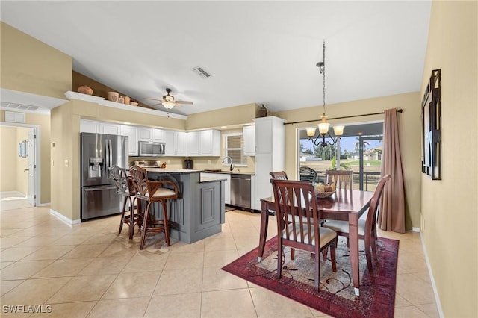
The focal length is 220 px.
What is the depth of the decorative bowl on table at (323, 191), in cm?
269.8
